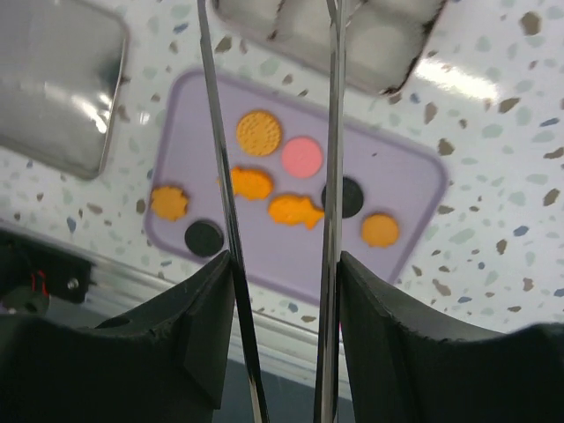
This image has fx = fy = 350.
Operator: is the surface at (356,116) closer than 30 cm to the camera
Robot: No
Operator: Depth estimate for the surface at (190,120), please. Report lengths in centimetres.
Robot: Around 37.3 cm
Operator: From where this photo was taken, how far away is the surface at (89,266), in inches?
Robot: Around 17.9 in
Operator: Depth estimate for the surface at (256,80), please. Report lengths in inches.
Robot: Around 13.9 in
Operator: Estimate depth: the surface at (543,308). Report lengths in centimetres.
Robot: Around 41.8 cm
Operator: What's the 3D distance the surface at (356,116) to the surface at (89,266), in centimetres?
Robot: Around 38.7 cm
